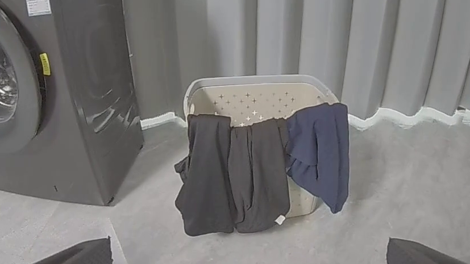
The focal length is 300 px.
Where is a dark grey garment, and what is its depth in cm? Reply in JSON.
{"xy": [255, 162], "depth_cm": 64.5}
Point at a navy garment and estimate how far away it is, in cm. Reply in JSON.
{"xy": [316, 129], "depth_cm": 64.2}
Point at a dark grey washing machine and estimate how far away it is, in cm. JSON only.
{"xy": [16, 1], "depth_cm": 57.0}
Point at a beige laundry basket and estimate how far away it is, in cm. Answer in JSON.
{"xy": [244, 99], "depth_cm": 89.6}
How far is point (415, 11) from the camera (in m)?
1.102
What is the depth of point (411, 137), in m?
1.168
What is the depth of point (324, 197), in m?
0.657
